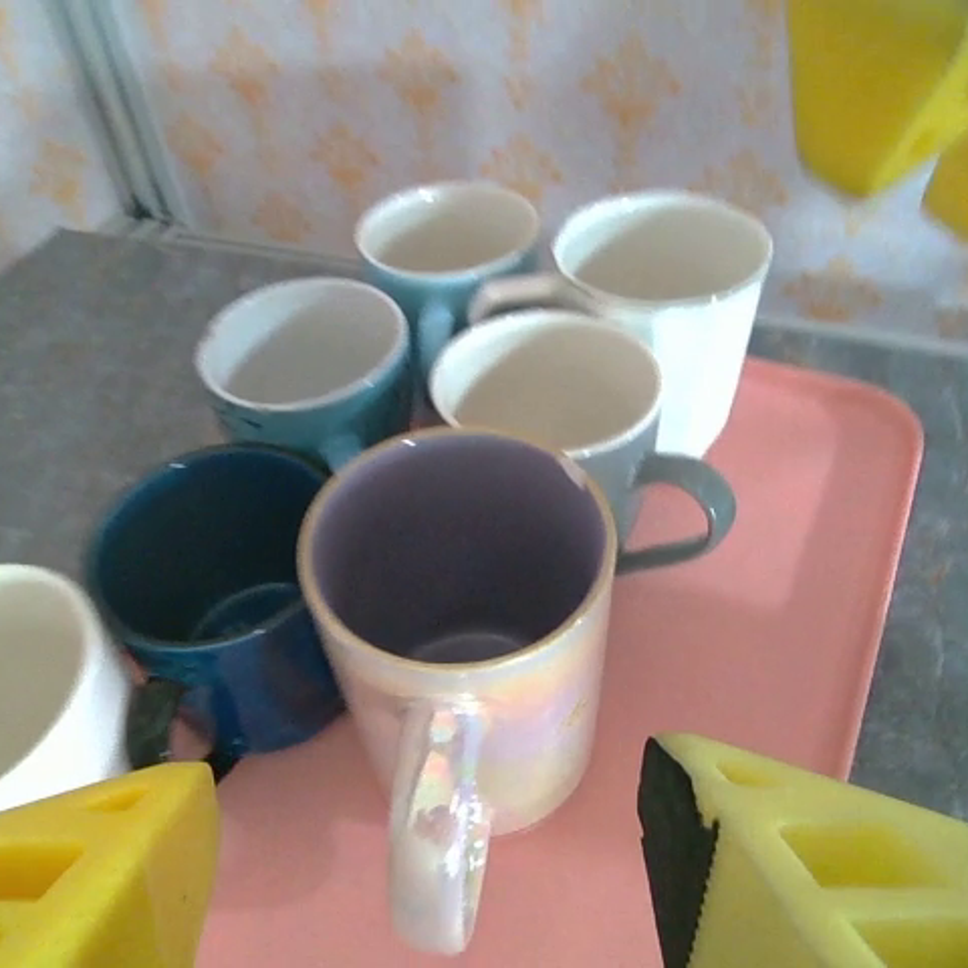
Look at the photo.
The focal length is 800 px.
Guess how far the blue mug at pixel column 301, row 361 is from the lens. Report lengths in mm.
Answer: The depth is 340 millimeters.
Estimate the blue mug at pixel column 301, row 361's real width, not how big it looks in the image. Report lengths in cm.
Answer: 8.0 centimeters, roughly.
